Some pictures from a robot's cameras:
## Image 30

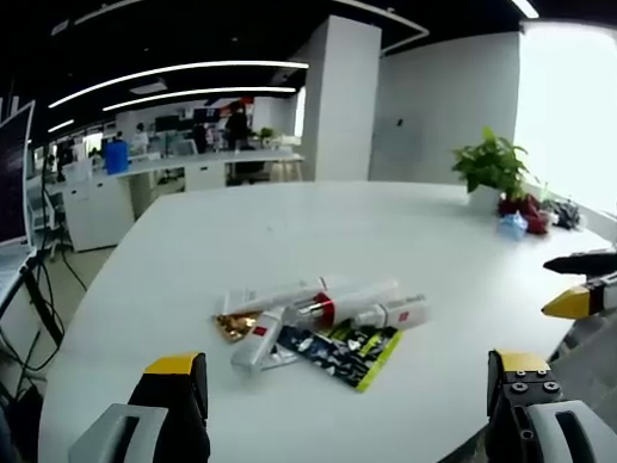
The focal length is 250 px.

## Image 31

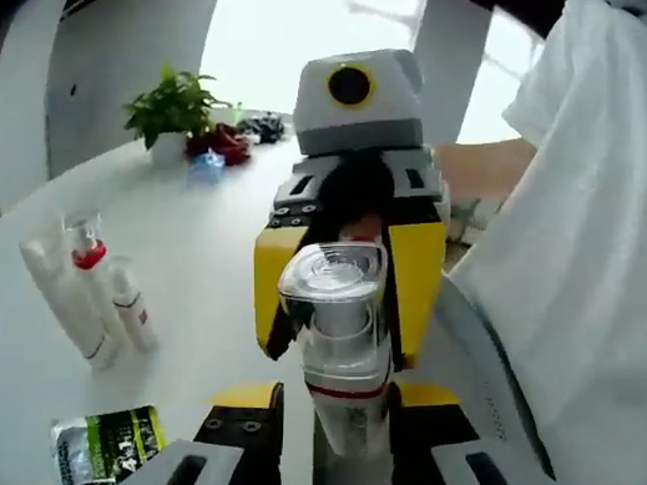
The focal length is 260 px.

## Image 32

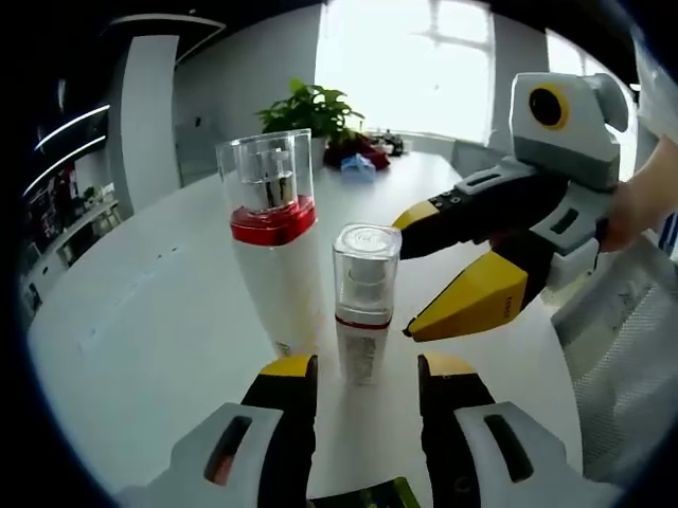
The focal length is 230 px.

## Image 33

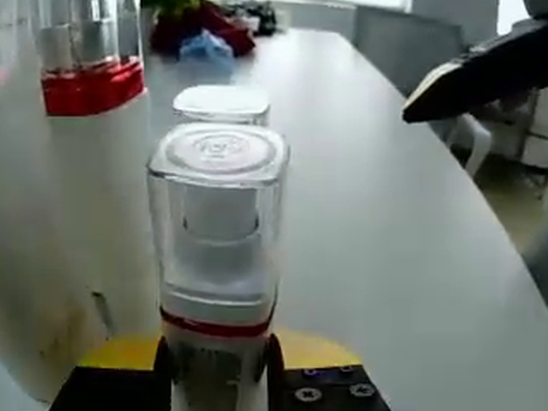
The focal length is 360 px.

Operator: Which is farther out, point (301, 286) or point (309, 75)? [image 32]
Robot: Probably point (309, 75).
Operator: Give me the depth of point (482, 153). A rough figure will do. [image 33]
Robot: Roughly 3 ft.
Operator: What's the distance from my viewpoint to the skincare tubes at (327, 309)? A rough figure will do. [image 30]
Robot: Approximately 1 ft.
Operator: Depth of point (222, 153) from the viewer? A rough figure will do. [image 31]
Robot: Maybe 3 ft.
